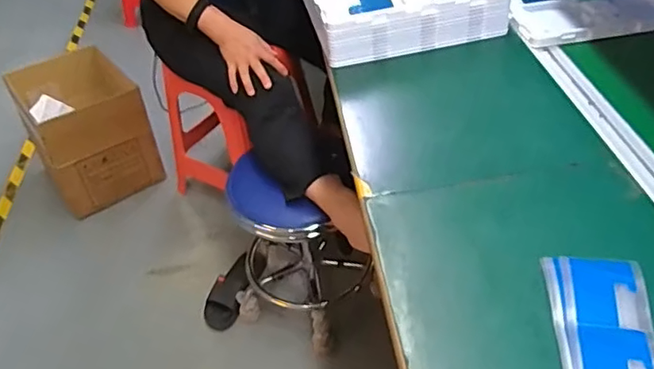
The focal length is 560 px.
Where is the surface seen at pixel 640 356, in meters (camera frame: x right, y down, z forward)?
(0.256, 0.140, 0.453)

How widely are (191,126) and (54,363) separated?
73.5cm

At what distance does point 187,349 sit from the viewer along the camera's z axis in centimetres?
139.7

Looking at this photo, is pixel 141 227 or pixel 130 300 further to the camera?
pixel 141 227

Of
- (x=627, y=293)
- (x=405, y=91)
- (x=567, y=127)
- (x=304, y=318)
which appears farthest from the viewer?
(x=304, y=318)

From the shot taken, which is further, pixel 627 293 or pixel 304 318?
pixel 304 318

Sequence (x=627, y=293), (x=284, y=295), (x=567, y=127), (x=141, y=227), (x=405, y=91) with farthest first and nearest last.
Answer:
(x=141, y=227), (x=284, y=295), (x=405, y=91), (x=567, y=127), (x=627, y=293)

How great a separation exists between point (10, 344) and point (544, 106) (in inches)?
51.28

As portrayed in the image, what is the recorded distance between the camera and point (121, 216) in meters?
1.638

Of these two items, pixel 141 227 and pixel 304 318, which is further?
pixel 141 227

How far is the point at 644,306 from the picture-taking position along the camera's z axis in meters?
0.485

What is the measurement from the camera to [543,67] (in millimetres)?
792

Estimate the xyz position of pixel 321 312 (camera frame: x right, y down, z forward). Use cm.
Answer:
(-1.4, 28.8, 126.4)

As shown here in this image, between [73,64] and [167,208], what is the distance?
547 millimetres

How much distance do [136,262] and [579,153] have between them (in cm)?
121.3

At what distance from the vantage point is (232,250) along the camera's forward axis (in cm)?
159.6

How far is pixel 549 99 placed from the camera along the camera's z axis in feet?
2.430

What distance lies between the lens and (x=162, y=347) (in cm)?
140.2

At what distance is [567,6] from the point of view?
881mm

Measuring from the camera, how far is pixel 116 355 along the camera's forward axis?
1378 mm

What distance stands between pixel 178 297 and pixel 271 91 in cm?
64.8

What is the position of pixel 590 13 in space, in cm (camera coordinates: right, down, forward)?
(40.1, -26.0, 85.8)

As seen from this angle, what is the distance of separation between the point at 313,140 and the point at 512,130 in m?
0.457
